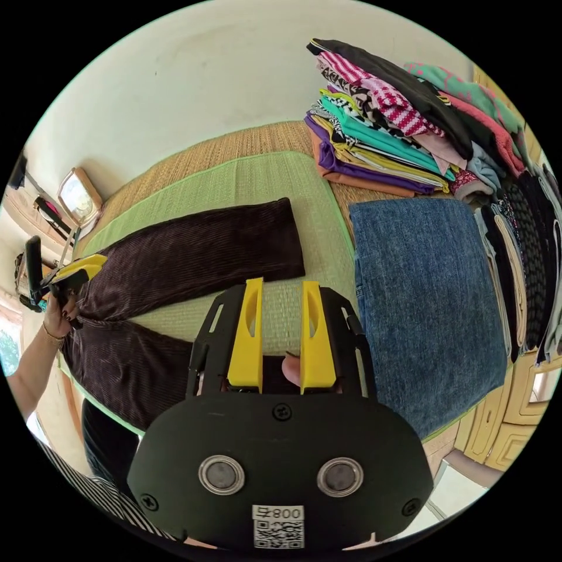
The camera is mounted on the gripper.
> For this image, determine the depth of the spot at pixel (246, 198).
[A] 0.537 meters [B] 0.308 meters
B
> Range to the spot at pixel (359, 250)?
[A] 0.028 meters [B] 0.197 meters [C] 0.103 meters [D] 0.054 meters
B
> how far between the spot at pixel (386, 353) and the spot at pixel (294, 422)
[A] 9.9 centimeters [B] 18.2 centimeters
B
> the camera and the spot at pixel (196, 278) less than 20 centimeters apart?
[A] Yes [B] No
B
